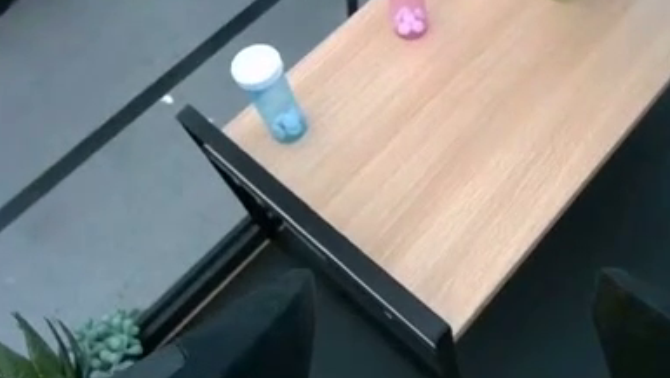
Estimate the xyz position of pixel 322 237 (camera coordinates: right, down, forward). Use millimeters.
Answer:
(-5, 24, 282)

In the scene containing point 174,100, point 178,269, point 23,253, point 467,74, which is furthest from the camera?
point 174,100

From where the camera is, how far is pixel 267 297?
0.291 feet

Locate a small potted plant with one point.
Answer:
(40, 361)

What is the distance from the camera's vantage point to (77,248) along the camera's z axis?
1.606m

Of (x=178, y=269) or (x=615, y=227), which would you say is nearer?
(x=615, y=227)

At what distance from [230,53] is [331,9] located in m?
0.349

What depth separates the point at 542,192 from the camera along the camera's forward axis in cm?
29.6

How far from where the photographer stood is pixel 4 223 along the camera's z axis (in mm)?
1706

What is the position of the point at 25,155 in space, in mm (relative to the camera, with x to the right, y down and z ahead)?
(-920, -99, 1818)

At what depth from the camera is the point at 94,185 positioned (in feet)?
5.570

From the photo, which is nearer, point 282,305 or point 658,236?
point 282,305

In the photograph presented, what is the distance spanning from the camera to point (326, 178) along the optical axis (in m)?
0.333

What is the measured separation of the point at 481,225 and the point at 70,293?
1477 millimetres

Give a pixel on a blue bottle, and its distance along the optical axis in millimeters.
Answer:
(267,93), 314 millimeters

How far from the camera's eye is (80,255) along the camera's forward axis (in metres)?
1.593

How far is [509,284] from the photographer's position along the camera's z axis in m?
0.424

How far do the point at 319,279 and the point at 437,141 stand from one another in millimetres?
187

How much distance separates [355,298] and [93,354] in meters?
0.186
